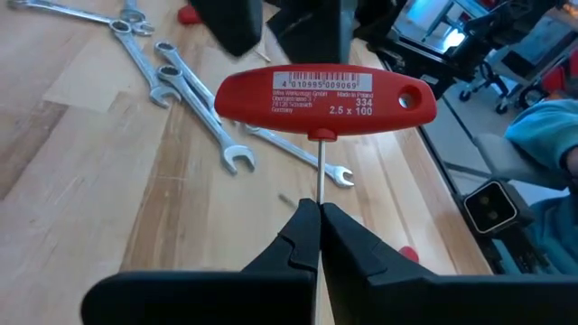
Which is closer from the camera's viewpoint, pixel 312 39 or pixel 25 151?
pixel 312 39

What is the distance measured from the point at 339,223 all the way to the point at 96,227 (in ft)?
0.523

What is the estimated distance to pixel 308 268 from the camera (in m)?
0.060

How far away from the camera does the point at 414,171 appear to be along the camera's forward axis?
0.349m

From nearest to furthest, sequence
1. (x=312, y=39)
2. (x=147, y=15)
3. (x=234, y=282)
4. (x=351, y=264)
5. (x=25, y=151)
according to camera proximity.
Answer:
(x=234, y=282) → (x=351, y=264) → (x=312, y=39) → (x=25, y=151) → (x=147, y=15)

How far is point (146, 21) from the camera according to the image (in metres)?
0.336

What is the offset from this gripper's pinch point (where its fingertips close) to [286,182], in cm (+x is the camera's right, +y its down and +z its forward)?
(-1.5, -0.4, 14.8)

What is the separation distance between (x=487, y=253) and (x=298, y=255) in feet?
1.031

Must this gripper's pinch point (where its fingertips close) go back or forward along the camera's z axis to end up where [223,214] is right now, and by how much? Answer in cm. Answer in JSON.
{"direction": "forward", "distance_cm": 10.3}

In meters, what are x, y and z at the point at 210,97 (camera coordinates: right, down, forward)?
(-0.079, -0.067, 0.285)

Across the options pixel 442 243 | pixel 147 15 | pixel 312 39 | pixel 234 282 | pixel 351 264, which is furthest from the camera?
pixel 147 15

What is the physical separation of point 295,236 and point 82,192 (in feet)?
0.565

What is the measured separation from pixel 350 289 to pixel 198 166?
189 mm

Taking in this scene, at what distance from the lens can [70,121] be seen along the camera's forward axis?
214 mm

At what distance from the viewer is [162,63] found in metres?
0.299

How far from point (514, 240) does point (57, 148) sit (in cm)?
39.4

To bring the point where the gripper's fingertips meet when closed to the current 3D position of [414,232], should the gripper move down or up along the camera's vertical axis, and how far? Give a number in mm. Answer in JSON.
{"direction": "down", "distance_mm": 45}

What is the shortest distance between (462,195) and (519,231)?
73 millimetres

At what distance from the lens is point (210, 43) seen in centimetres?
36.3

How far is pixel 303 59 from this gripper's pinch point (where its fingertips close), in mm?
75

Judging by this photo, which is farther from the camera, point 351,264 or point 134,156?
point 134,156

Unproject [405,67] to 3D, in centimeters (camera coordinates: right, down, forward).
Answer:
(25.0, -21.5, 63.8)

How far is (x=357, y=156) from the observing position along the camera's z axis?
1.065ft

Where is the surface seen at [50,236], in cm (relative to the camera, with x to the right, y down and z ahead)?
(-13.4, 4.0, 16.1)

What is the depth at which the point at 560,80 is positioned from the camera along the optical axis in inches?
133.54

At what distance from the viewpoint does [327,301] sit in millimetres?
199

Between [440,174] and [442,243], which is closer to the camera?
[442,243]
